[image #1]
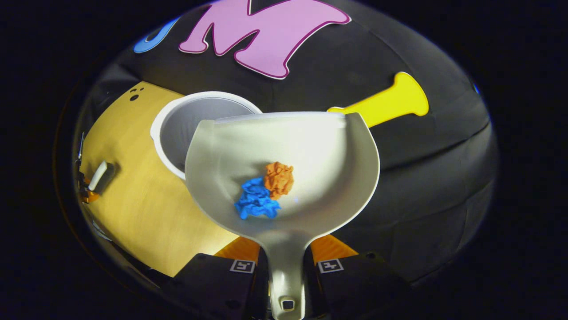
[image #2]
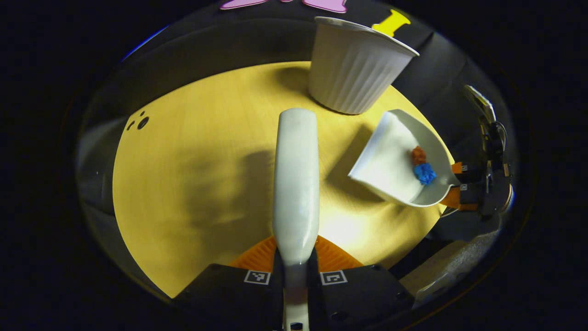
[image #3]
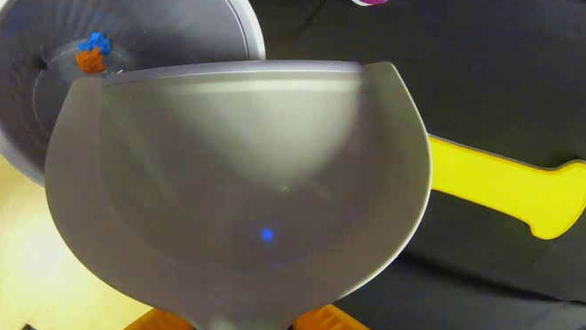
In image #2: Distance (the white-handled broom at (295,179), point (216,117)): 21 centimeters
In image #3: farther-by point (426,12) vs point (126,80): 5 centimeters
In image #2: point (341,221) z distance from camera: 18 centimeters
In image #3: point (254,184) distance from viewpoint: 17 centimeters
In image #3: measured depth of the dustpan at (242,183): 17 centimeters
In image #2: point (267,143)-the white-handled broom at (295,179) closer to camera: the white-handled broom at (295,179)
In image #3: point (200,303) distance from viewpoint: 11 centimeters
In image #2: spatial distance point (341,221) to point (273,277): 14 centimeters
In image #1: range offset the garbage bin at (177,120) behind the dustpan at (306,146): 4 centimeters
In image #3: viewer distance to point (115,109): 15 centimeters
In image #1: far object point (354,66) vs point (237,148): point (354,66)
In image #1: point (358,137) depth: 16 centimeters
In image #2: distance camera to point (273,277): 6 centimeters
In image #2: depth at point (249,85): 26 centimeters
